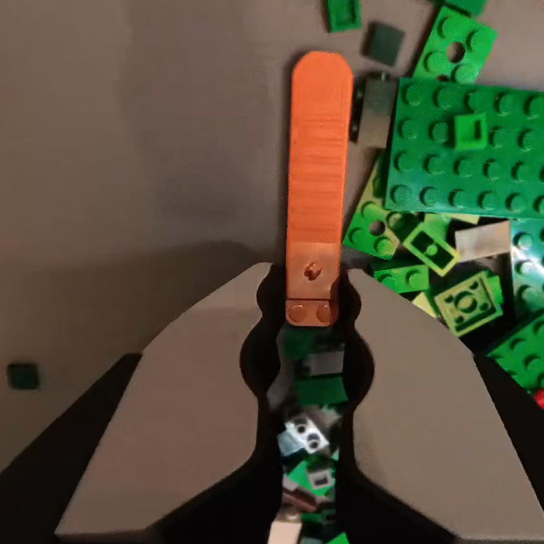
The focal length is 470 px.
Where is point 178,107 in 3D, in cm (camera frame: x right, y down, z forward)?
(-2.4, -4.2, 13.1)

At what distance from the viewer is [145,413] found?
81mm

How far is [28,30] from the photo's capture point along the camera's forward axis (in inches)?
4.97

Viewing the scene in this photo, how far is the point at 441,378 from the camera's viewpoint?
8.5 cm

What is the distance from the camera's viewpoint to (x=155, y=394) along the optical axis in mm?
85

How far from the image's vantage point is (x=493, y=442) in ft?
0.233

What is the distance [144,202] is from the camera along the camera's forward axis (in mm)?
139

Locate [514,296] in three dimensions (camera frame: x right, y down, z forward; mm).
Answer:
(73, 8, 134)

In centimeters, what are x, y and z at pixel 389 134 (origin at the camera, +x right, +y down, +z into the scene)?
(3.2, -3.5, 12.5)

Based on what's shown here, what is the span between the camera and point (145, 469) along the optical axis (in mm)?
71

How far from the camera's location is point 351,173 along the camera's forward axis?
0.133 metres

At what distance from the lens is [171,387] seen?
0.086 metres
